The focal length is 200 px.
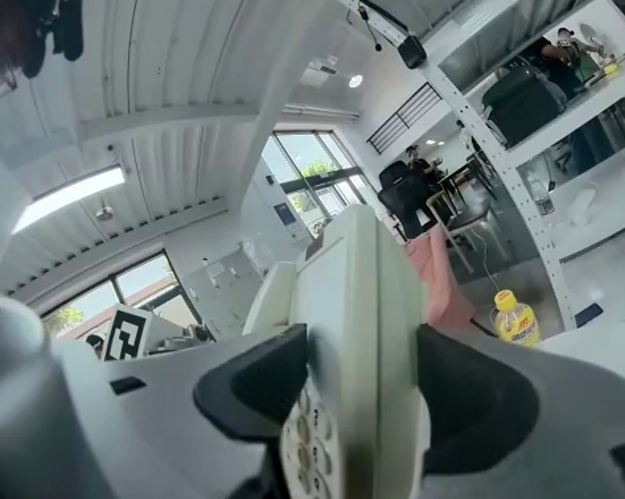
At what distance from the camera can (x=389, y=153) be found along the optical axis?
6.460 metres

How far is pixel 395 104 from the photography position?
531.8 centimetres

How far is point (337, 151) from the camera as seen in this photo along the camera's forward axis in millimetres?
6267

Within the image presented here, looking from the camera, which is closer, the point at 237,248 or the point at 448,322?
the point at 448,322

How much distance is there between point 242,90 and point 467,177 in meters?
6.254

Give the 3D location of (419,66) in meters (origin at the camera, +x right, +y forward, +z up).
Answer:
(0.321, 0.432, 0.606)

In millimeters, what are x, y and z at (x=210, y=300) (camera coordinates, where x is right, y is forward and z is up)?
(-1317, 2526, -657)

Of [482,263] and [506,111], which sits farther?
[482,263]

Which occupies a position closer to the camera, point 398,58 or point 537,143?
point 537,143

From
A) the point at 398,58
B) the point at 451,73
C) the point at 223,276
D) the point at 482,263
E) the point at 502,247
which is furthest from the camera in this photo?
the point at 398,58

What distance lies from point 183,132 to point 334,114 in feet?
19.282

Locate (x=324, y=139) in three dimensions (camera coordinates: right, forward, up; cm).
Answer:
(28.6, 619.2, 373.6)

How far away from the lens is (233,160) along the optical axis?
2623 mm

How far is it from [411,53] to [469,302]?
4.165 ft

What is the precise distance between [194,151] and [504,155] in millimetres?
2780

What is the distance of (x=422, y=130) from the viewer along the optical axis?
5189 millimetres

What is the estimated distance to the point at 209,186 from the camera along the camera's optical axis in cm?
294.6

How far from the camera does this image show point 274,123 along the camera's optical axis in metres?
2.051

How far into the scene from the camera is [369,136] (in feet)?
21.874

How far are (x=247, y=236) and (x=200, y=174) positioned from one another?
131.8 centimetres

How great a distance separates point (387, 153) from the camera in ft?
21.378

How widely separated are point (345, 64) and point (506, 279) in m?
7.229

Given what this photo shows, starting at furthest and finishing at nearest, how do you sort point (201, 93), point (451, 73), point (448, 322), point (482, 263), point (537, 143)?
point (201, 93)
point (482, 263)
point (448, 322)
point (451, 73)
point (537, 143)
